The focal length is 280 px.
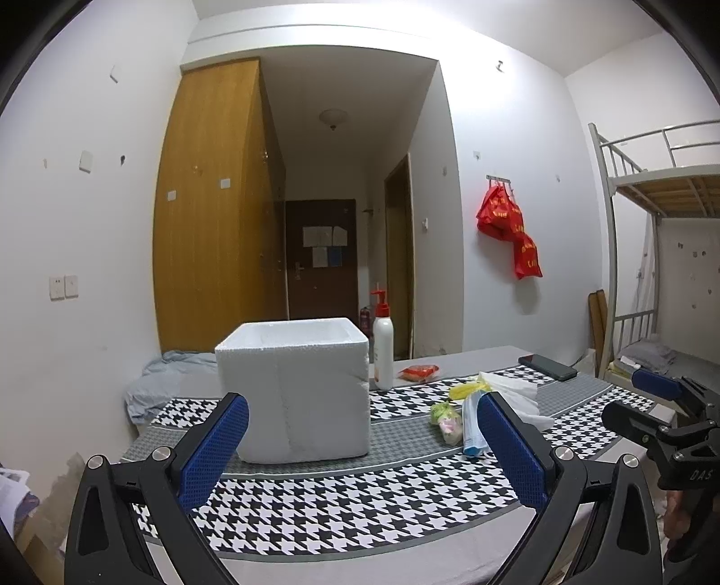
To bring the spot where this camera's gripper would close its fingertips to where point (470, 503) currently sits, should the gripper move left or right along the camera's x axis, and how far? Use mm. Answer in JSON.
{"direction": "right", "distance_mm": 117}

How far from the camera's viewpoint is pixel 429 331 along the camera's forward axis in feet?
6.812

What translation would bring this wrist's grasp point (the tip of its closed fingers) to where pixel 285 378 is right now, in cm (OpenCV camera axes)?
(-8.6, 3.8, 16.7)

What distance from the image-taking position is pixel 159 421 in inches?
14.82

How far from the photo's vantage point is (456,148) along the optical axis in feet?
4.658

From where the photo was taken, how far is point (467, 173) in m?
1.454

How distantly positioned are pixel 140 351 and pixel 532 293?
2458mm

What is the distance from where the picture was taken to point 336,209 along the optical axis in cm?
391.0

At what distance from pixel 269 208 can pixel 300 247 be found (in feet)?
4.980

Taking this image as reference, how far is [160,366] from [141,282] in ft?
1.578

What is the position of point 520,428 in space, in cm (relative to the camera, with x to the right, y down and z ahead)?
(5.6, 4.1, 8.0)

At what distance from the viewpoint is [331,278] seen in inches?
159.09

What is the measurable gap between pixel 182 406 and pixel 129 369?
100.9 cm

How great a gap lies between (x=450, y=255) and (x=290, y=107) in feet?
6.673

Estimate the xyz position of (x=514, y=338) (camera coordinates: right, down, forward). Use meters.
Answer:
(1.020, 0.168, 1.658)

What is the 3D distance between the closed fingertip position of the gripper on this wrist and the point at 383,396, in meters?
0.417

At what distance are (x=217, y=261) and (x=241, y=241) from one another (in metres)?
0.180

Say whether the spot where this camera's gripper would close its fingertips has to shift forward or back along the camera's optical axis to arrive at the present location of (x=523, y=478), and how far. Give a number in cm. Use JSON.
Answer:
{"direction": "back", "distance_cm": 6.3}

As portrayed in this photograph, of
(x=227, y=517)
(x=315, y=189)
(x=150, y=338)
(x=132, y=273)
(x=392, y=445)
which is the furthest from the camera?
(x=315, y=189)

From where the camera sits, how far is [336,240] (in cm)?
397.7

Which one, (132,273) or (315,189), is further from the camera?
(315,189)

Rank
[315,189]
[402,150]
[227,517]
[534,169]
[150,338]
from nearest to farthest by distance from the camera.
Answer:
1. [227,517]
2. [150,338]
3. [534,169]
4. [402,150]
5. [315,189]

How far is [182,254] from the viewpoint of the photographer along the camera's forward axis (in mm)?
1335

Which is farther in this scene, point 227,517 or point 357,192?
point 357,192

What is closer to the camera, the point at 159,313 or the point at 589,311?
the point at 159,313

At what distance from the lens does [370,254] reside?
395.4cm

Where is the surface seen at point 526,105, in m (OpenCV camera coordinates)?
(1.322, -1.668, 1.459)
